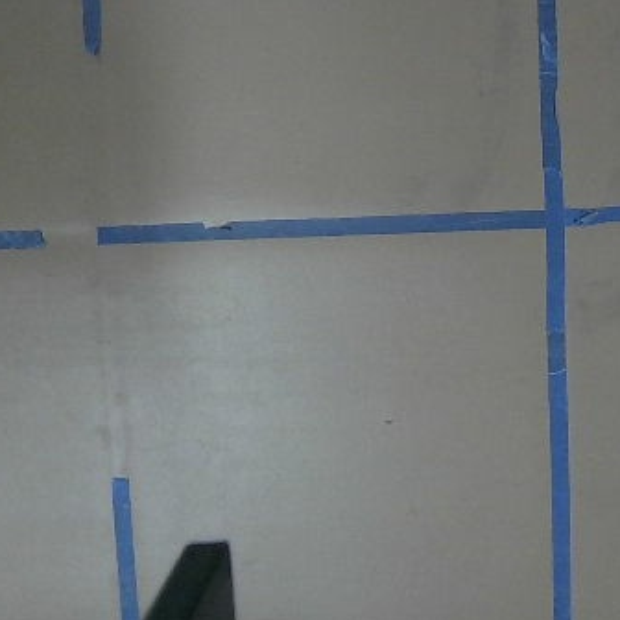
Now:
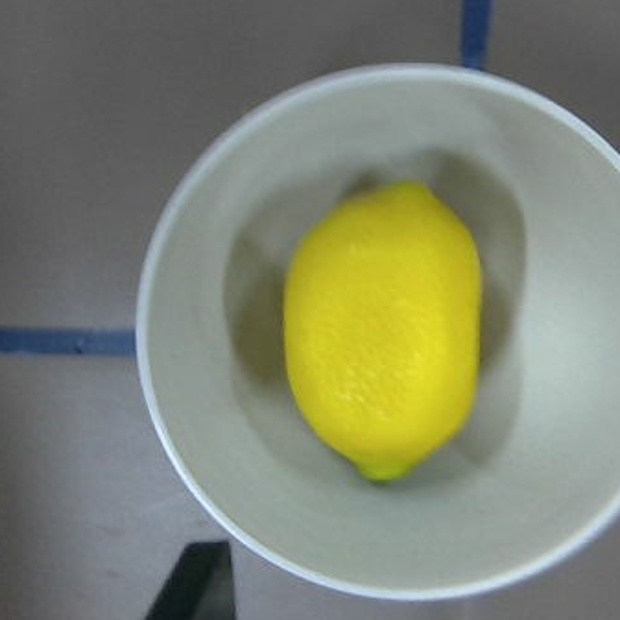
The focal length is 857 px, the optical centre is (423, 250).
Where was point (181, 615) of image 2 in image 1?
on the gripper
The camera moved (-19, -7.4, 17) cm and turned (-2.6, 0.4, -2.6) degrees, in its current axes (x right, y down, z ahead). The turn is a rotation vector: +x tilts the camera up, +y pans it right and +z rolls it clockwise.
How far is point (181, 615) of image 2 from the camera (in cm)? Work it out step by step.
In image 1: it moves with the camera, so can't triangulate
Depth by eye ~ 12.1 cm
